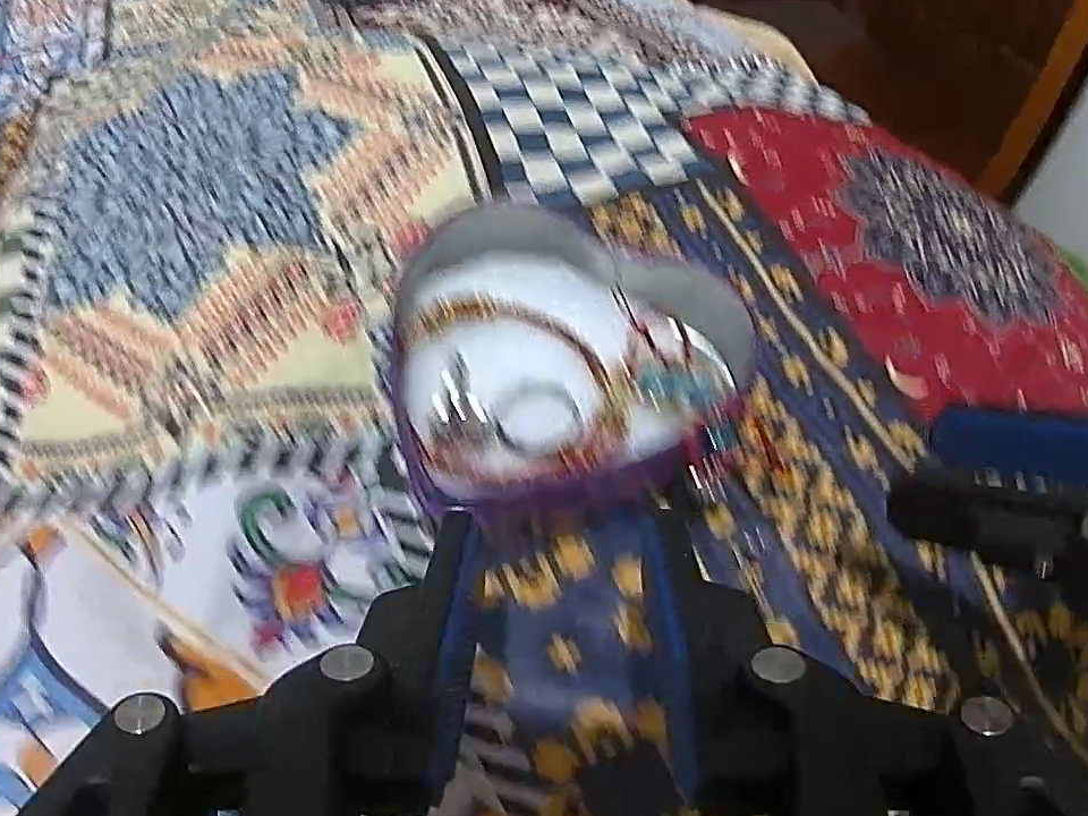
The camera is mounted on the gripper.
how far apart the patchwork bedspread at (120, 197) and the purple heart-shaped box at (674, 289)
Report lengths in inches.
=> Best guess: 8.0 in.
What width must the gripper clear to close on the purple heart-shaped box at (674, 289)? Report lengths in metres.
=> 0.094 m or so.
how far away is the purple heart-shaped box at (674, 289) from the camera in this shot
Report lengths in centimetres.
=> Looks like 19.9 cm.
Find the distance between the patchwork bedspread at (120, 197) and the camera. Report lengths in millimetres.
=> Maybe 216 mm.
